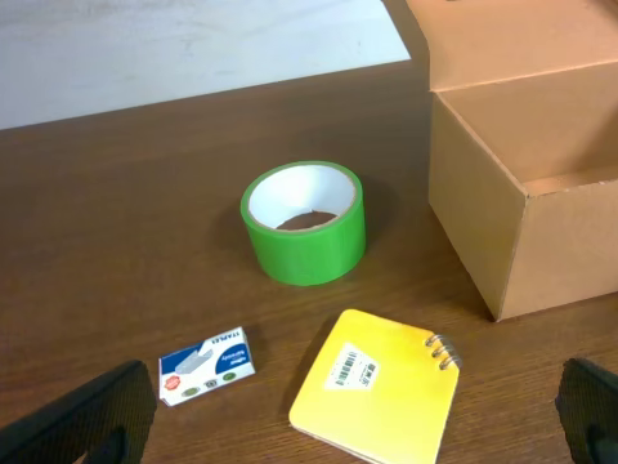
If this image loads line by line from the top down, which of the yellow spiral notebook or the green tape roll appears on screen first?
The green tape roll
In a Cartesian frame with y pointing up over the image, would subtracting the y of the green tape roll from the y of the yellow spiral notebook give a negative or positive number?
Negative
